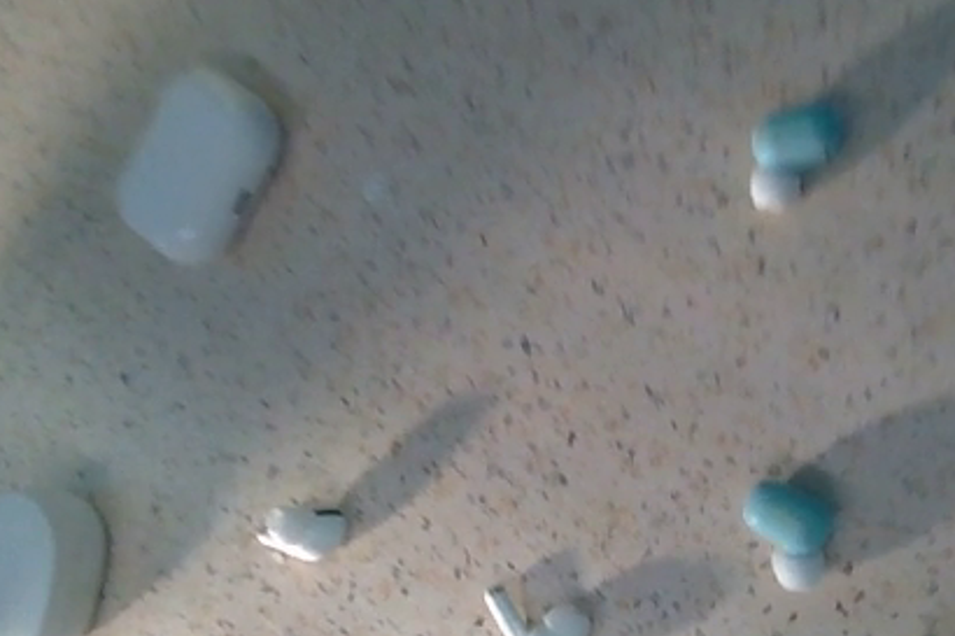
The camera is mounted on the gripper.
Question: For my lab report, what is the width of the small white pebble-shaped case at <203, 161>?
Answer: I'd estimate 4.4 cm.

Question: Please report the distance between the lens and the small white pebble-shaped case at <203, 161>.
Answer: It's about 28.5 cm away.

